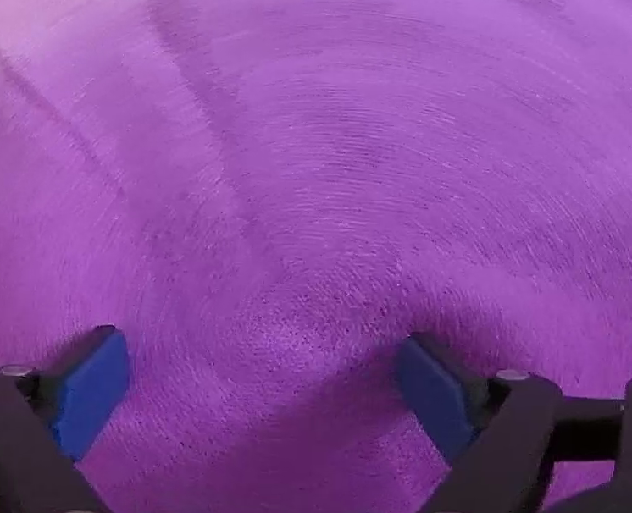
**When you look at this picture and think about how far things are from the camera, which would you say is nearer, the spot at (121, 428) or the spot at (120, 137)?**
The spot at (121, 428).

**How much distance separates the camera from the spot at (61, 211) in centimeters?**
17 centimetres.

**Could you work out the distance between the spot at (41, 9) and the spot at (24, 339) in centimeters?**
13 centimetres.

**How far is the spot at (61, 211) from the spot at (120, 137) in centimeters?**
3 centimetres.

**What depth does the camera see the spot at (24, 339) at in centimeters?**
16 centimetres.

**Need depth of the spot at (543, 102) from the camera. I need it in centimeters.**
19 centimetres.

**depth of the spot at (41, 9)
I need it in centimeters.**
21 centimetres.

